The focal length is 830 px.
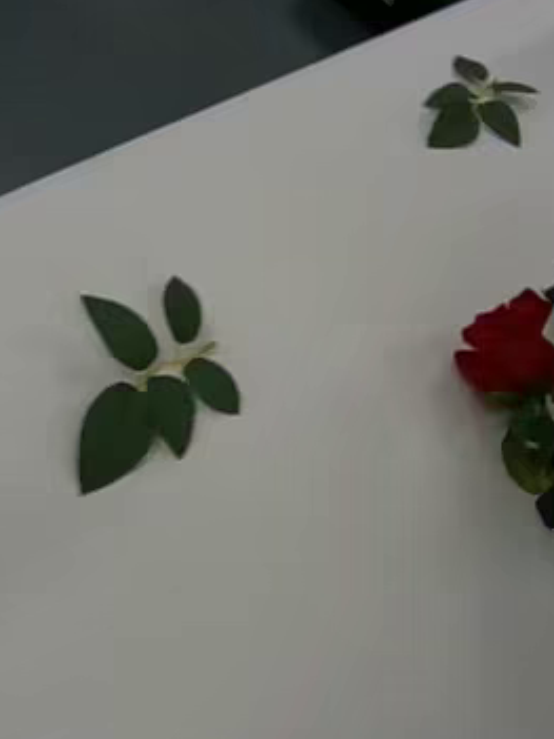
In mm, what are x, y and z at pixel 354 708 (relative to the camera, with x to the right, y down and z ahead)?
(42, 183, 433)

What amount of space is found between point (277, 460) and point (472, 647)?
16.1cm

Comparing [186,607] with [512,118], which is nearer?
[186,607]

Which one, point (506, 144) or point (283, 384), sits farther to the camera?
point (506, 144)

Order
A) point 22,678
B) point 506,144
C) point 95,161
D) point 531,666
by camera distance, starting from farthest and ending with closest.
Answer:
point 506,144
point 95,161
point 531,666
point 22,678

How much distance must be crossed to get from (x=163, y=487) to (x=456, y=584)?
0.186 m

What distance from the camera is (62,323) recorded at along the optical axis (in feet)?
1.779

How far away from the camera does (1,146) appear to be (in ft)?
6.048

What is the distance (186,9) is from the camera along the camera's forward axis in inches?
91.94

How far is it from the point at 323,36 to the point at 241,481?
7.017 feet

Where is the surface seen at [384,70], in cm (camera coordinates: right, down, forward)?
(10.1, -28.3, 83.3)

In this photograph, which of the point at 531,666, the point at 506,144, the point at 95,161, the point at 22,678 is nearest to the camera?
the point at 22,678

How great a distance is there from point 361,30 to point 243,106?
1915mm

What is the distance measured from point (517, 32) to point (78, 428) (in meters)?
0.710

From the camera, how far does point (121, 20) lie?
2230 millimetres

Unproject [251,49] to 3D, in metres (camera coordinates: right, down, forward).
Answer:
(-0.072, -0.842, 2.289)

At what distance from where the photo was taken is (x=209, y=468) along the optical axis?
50.4cm

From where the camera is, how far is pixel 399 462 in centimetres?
54.5

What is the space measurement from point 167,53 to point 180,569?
1975 mm

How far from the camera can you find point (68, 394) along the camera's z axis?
0.509 meters

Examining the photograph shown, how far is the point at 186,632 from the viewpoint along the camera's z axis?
1.424ft

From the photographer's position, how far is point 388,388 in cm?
58.3

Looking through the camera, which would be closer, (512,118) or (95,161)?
(95,161)
